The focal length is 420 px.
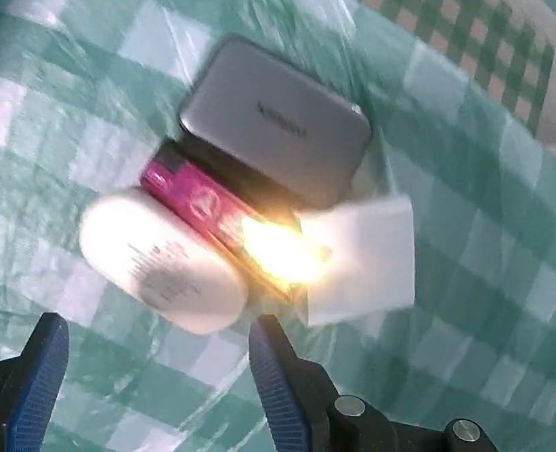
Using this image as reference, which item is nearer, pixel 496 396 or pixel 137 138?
pixel 137 138

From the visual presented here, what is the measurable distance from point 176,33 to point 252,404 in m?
0.18

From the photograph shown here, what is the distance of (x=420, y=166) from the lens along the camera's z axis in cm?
19.9

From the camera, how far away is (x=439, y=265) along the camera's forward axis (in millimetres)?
209

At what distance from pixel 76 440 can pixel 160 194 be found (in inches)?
5.52

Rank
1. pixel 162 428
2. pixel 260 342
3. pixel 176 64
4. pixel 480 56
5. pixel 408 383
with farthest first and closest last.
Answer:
pixel 480 56 → pixel 408 383 → pixel 162 428 → pixel 176 64 → pixel 260 342

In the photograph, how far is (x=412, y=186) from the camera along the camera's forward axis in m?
0.20

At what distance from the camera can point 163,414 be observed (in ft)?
0.62

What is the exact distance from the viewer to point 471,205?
20.9cm

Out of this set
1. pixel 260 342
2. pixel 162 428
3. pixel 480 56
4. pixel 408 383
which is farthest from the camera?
pixel 480 56

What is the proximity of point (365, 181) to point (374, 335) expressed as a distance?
0.249 feet

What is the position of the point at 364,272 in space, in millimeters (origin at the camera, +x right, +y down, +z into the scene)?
(36, 18, 169)

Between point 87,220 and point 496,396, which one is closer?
point 87,220

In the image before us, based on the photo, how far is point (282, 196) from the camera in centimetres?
15.3

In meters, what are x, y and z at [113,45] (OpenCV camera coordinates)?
(-0.068, -0.080, 0.161)

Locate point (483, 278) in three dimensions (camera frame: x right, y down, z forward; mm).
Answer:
(119, 29, 217)

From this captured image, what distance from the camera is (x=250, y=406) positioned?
197 mm

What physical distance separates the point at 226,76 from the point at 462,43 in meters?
0.58

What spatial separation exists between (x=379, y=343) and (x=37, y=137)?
0.635ft

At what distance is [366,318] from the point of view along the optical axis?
20.3cm

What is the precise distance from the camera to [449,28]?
22.07 inches

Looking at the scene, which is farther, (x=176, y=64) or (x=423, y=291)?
(x=423, y=291)

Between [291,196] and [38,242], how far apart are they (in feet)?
0.37
